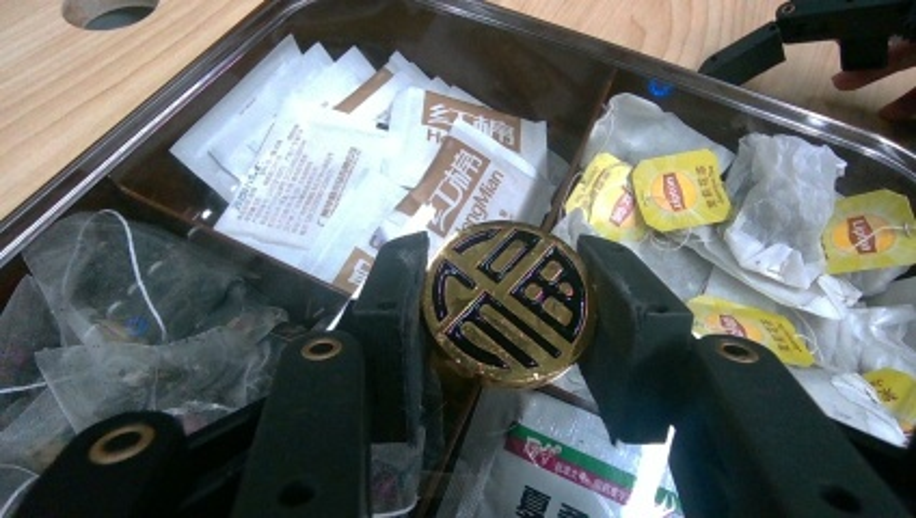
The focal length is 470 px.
Input: Is the round gold-and-black knob seen at (x=508, y=303) too big across to fit between gripper fingers set to 8 cm?
[a] Yes [b] No
Output: [b] No
Input: The sachets seen at (x=327, y=162) is the target. Does the round gold-and-black knob seen at (x=508, y=303) need to go farther from the camera or closer to it to reach it? Pick one.
[a] closer [b] farther
Output: [b] farther
Input: Versus the round gold-and-black knob seen at (x=508, y=303), is the tea box seen at (x=139, y=152) further right or further left in the image?
[a] right [b] left
Output: [b] left
Input: Is the tea box seen at (x=139, y=152) positioned on the right or on the left of the sachets seen at (x=327, y=162), as seen in the image?
[a] left [b] right
Output: [a] left
Input: From the round gold-and-black knob seen at (x=508, y=303), which vertical direction in the image leads to the sachets seen at (x=327, y=162)? Pick up or down.
[a] up [b] down
Output: [a] up
Input: hey, quick one: if someone slid the tea box seen at (x=139, y=152) over to the round gold-and-black knob seen at (x=508, y=303), would it be getting closer to the camera or farther from it?
[a] farther [b] closer
Output: [b] closer
Input: Say whether the tea box seen at (x=139, y=152) appears up or down from the round gold-and-black knob seen at (x=508, y=303) in the image.
[a] down [b] up
Output: [b] up
